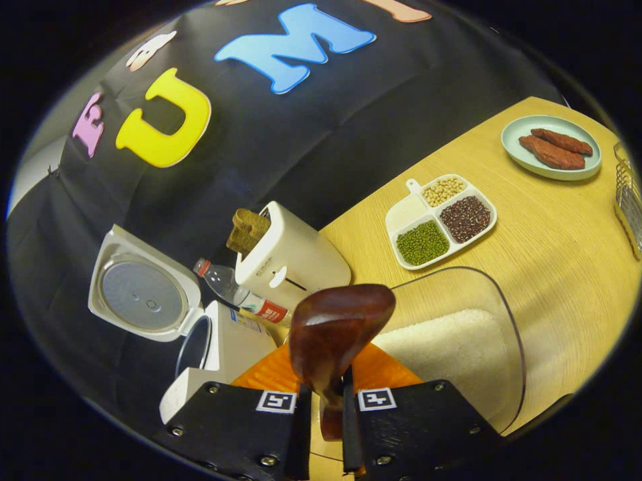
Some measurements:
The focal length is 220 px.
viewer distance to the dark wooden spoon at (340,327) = 6 cm
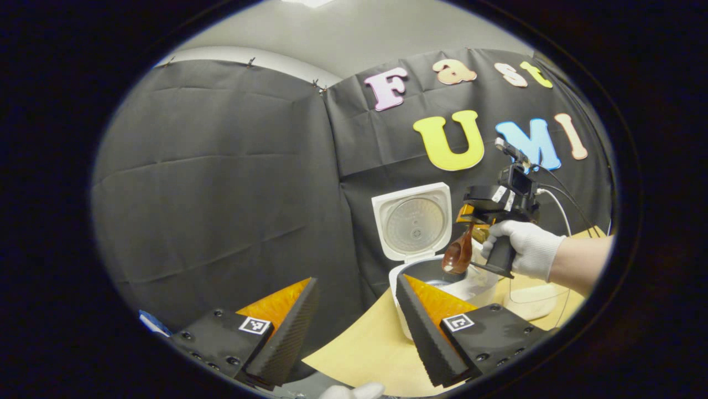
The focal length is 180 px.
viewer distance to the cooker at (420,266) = 53 cm
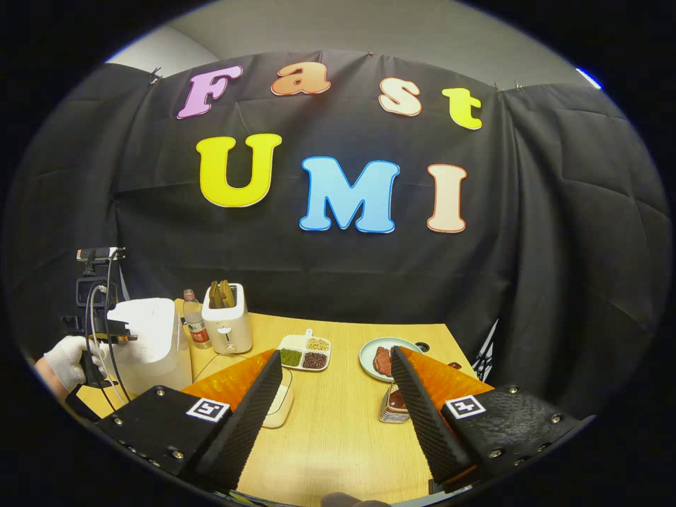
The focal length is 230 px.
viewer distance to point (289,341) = 64 cm
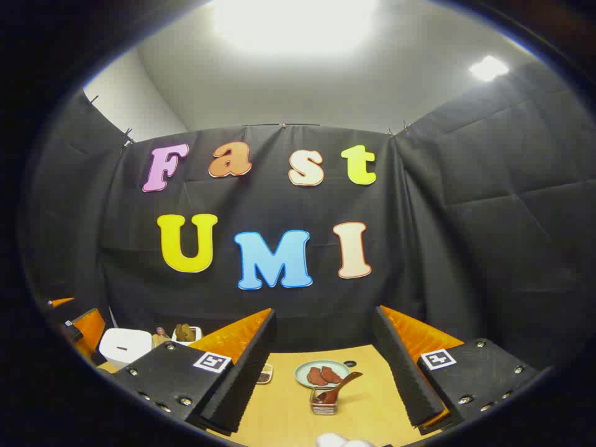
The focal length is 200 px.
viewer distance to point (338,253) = 92 cm
